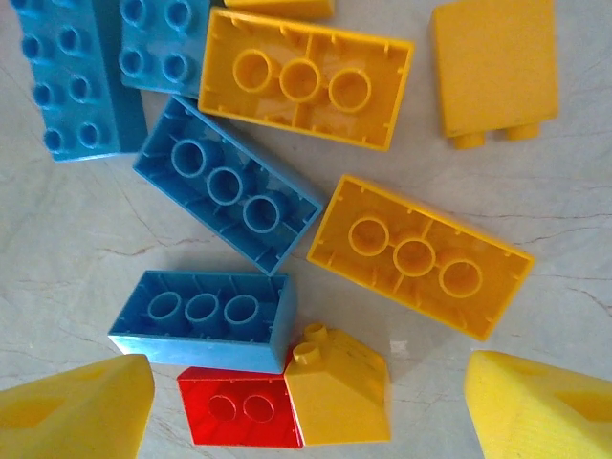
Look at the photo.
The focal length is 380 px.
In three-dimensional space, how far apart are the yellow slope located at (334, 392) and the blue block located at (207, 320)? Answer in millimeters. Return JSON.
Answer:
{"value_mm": 51}
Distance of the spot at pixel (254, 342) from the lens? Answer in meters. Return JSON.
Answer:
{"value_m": 0.125}
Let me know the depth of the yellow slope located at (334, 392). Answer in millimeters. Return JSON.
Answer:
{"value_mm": 128}
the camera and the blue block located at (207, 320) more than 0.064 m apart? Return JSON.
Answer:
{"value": true}
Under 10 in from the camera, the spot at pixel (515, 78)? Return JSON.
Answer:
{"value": true}
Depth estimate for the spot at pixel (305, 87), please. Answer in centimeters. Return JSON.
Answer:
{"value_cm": 12.3}
